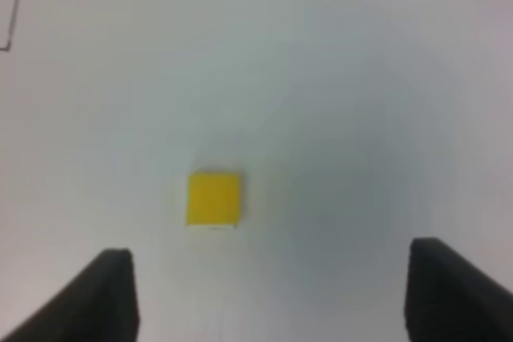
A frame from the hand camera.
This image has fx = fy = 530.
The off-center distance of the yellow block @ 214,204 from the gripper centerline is 3 cm to the left.
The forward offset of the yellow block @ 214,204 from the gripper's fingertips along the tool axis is 26 cm.
